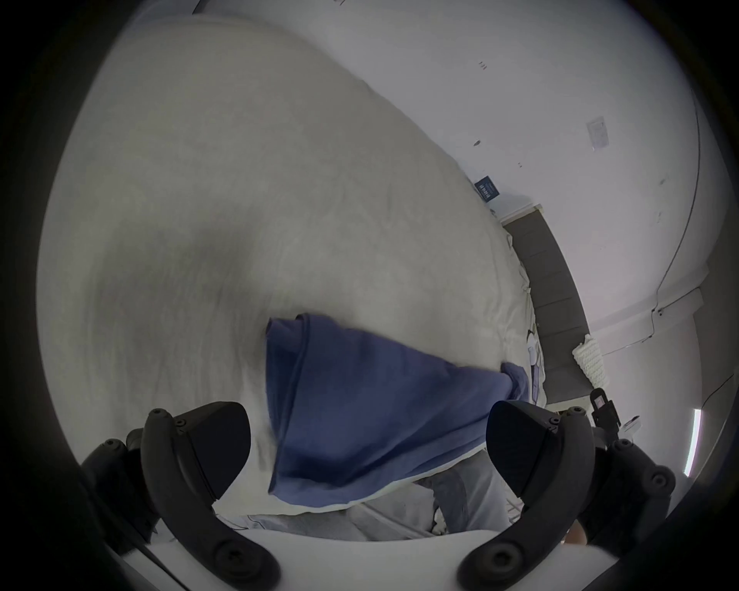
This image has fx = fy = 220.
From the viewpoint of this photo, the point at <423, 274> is 260 millimeters away.
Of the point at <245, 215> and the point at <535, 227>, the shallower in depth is the point at <245, 215>.
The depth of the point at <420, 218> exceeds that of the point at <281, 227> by 167 millimeters.
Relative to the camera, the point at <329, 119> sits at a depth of 233 millimeters.
